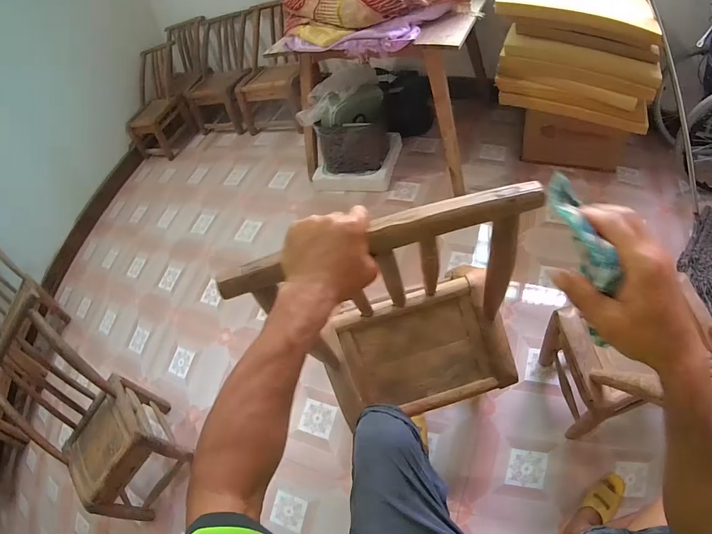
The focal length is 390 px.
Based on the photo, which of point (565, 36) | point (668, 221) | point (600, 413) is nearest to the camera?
point (600, 413)

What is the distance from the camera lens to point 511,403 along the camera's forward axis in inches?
36.86

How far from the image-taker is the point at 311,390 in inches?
43.09

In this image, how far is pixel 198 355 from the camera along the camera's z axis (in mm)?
1287

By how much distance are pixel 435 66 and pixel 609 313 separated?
1122 millimetres

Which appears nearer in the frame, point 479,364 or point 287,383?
point 287,383

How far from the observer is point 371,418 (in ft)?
1.846

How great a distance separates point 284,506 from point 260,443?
2.582 feet

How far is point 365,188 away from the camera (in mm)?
1520

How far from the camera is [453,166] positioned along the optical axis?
1284mm

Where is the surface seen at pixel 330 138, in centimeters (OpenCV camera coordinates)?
(-11.3, -48.9, 143.3)

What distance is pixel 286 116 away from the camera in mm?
2104

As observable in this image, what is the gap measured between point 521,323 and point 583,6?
1.009 m

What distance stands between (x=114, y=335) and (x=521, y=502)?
1625mm

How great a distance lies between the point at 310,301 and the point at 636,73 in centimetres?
118.1

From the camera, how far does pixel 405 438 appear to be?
0.536m

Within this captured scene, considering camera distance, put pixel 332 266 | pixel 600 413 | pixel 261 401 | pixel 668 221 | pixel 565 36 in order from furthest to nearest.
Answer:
pixel 668 221
pixel 565 36
pixel 600 413
pixel 332 266
pixel 261 401

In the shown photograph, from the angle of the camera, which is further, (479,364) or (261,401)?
(479,364)

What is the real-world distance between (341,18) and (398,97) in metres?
0.669

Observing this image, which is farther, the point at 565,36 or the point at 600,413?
the point at 565,36

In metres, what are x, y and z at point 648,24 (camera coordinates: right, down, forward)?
(0.801, -0.744, 0.719)

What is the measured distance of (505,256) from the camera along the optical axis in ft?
1.584

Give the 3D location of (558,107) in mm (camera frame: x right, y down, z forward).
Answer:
(633, -535, 1055)
